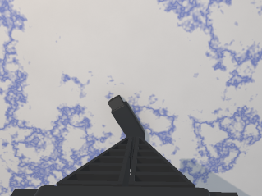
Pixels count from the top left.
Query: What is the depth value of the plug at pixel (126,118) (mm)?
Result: About 235 mm.
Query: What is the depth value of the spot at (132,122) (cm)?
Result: About 23.6 cm.
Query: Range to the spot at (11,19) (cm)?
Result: About 22.7 cm.
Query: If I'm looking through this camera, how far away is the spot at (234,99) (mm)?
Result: About 238 mm.
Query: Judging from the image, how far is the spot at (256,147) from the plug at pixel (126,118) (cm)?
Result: About 13.3 cm.
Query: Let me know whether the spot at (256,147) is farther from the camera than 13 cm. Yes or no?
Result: Yes.
